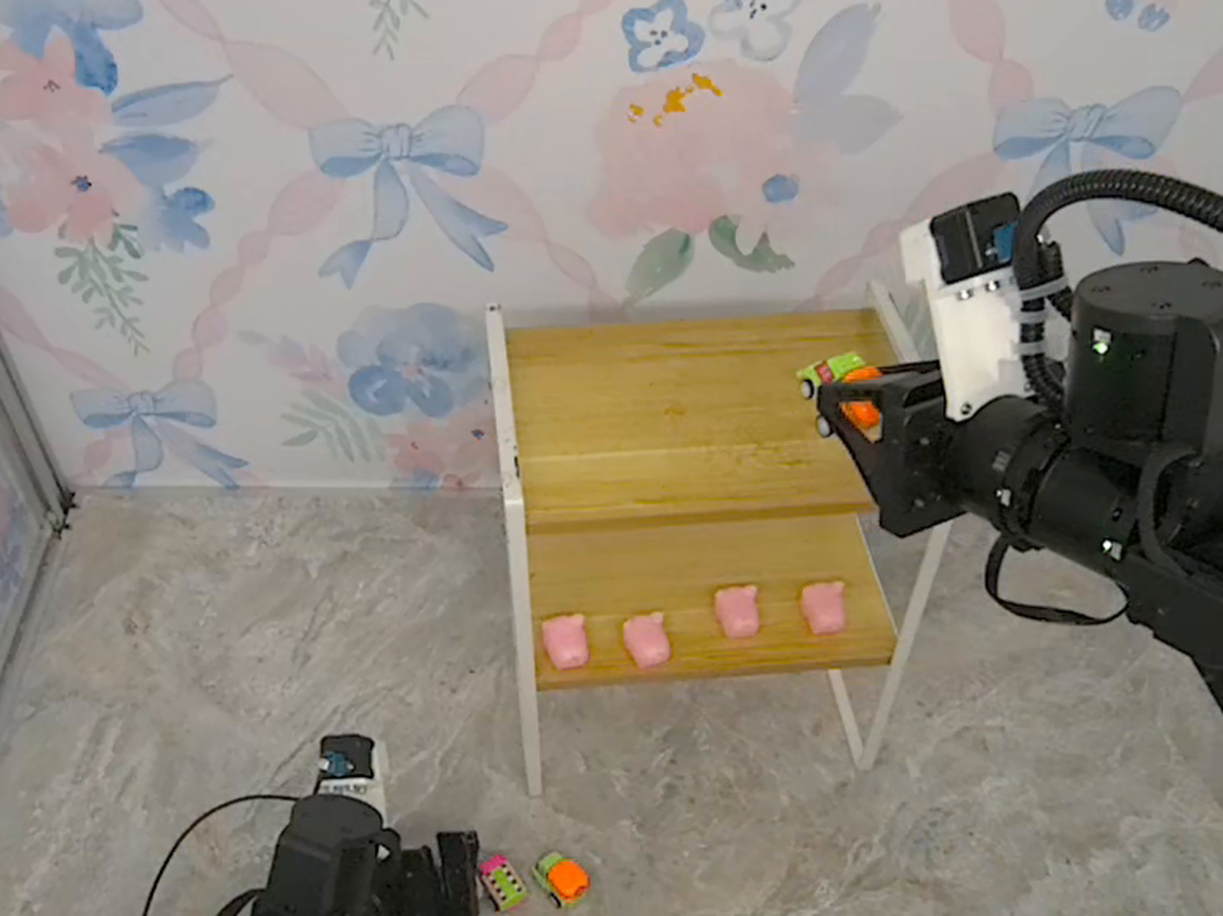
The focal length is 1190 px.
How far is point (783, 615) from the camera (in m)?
0.914
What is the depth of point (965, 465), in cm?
54.1
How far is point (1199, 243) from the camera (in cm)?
103.5
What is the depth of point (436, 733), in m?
1.048
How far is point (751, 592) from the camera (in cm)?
90.6
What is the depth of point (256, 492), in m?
1.249
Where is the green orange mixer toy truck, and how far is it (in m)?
(565, 880), 0.933 m
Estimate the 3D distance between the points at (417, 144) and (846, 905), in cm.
70.5
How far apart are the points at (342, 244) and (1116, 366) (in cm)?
75.3
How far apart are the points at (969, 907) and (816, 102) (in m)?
0.649
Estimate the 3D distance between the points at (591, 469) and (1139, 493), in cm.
37.6
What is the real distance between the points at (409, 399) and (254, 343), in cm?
15.4
